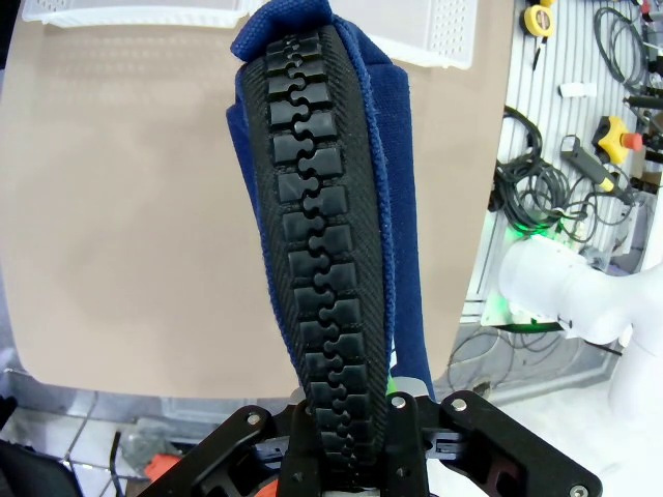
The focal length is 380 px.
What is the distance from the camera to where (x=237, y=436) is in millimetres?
100

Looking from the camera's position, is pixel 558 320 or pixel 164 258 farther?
pixel 558 320

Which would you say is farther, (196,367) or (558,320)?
(558,320)

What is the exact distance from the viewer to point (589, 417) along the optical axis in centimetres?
176.9

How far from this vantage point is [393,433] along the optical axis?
0.095m

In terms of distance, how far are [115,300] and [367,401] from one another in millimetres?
378

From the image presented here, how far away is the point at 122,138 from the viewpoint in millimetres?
321

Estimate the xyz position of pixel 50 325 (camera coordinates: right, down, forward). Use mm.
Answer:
(-334, 83, 348)

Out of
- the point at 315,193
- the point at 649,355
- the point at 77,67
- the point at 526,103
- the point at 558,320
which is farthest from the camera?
the point at 526,103

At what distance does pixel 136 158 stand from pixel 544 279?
0.624m

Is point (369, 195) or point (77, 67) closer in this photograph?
point (369, 195)

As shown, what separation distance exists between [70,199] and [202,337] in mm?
213

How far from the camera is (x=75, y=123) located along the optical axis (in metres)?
0.299

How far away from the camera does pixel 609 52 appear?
595 millimetres

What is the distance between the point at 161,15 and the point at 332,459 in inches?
12.89

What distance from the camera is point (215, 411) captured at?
4.734 ft

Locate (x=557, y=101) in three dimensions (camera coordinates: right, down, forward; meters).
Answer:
(0.439, -0.300, 0.604)

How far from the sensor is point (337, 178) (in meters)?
0.070

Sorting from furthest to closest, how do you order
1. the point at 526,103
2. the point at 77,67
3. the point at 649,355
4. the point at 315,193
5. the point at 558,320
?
1. the point at 526,103
2. the point at 558,320
3. the point at 649,355
4. the point at 77,67
5. the point at 315,193

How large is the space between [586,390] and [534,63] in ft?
7.659

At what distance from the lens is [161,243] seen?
0.364 meters

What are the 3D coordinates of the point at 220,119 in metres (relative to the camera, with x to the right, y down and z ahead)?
(-0.113, -0.134, 0.345)

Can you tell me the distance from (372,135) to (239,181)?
319 mm
